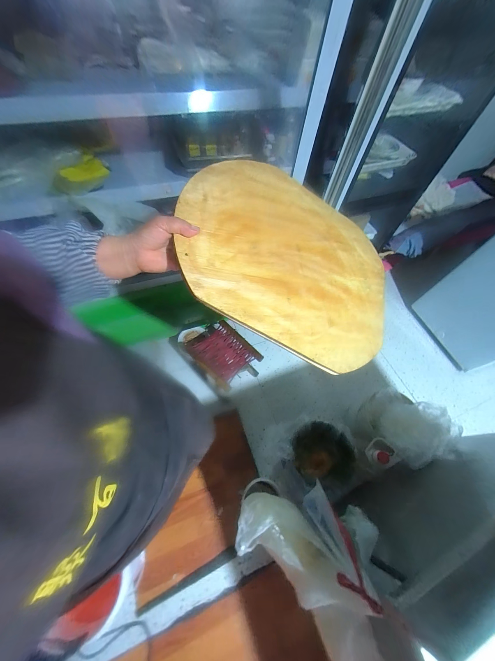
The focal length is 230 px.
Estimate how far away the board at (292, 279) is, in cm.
38.8
